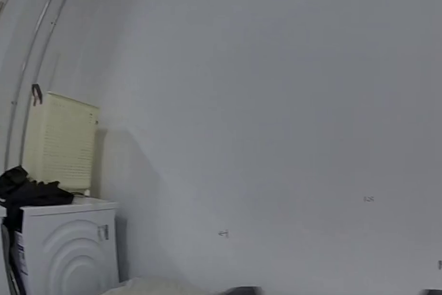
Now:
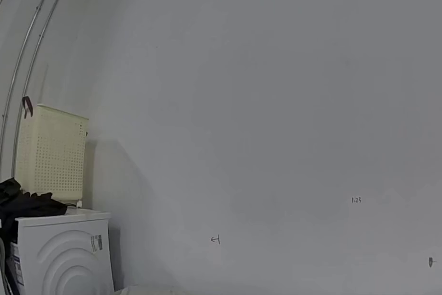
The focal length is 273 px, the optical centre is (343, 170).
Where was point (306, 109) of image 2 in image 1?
[321, 105]
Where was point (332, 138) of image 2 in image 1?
[346, 135]
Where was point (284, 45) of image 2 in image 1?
[300, 39]
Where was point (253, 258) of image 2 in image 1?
[261, 253]
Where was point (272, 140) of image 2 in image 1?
[285, 135]
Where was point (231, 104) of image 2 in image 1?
[244, 97]
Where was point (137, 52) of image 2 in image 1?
[149, 42]
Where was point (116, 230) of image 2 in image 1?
[123, 220]
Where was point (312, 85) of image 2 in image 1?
[328, 80]
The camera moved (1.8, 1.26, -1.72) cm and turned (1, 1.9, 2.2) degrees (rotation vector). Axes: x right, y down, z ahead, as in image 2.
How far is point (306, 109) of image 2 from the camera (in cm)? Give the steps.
Same point in image 1: (321, 105)
Lens distortion: small
Corrected for the turn = (321, 105) rotated by (-1, -1.9, -2.2) degrees = (310, 111)
Shift in x = 310 - 306 = 4 px, too small to triangulate
Estimated depth ≈ 121.7 cm
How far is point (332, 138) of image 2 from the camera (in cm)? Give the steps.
Same point in image 1: (346, 135)
Lens distortion: small
Corrected for the turn = (346, 135) rotated by (-1, -1.9, -2.2) degrees = (336, 140)
Shift in x = 336 - 332 = 4 px, too small to triangulate
Estimated depth ≈ 120.7 cm
